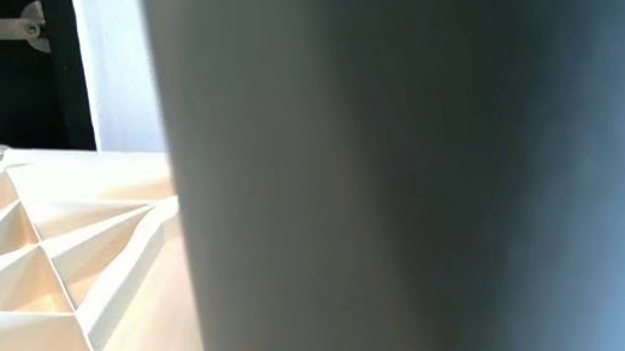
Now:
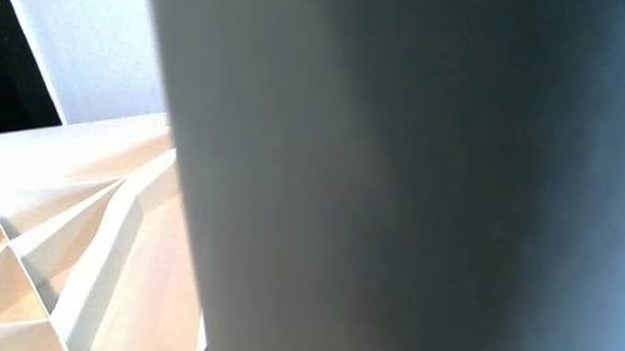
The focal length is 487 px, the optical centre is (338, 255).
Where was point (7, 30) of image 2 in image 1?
[68, 63]
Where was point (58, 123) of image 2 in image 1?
[95, 149]
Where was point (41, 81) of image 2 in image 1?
[87, 110]
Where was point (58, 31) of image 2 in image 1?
[114, 70]
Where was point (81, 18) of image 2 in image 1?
[137, 62]
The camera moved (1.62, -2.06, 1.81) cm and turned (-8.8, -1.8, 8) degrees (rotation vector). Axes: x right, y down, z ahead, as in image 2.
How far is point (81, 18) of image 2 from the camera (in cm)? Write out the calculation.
Same point in image 1: (137, 62)
Lens distortion: small
With the camera's turn undone = (137, 62) rotated by (8.8, 1.8, -8) degrees = (109, 5)
Shift in x = 109 - 81 = 28 px
Pixels from centre = 109 - 338 = -229 px
Depth = (focal length * move right - pixels from centre * move ahead) / shift = (487 * 1.62 - (-229) * 1.81) / 28 = (788.94 - (-414.49)) / 28 = 1203.43 / 28 = 43.0 cm
